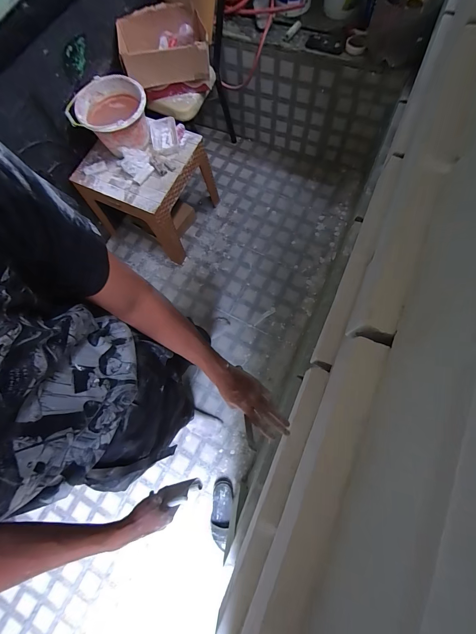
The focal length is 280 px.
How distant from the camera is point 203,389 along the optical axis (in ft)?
4.72

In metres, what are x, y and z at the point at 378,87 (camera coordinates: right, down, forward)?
(0.644, -1.050, 1.287)

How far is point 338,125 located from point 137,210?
1186 mm

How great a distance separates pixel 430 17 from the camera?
1.04 m

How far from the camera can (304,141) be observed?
1724 millimetres

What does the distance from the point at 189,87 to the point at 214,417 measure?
1529 millimetres

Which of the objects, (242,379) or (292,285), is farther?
(292,285)

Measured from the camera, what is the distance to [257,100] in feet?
5.16

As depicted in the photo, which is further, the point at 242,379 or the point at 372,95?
the point at 372,95

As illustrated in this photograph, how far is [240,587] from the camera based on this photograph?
19.71 inches

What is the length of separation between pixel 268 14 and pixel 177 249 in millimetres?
1171

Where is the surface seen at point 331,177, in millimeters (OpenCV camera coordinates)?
(608, -913, 1838)

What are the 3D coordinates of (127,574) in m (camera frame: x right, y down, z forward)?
(-0.489, 1.139, 1.244)

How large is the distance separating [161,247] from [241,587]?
4.923ft

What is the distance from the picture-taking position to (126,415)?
1.449 feet

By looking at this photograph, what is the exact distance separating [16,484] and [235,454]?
1215 millimetres

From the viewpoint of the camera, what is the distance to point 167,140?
128.2 cm

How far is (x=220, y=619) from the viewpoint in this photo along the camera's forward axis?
1.646 ft

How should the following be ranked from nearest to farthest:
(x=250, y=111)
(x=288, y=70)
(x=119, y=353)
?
(x=119, y=353) → (x=288, y=70) → (x=250, y=111)

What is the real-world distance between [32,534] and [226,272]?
1.34 meters

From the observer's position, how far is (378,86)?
4.206 ft

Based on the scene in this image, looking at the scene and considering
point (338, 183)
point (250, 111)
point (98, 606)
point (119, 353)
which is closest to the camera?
point (119, 353)

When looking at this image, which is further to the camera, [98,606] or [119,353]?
[98,606]
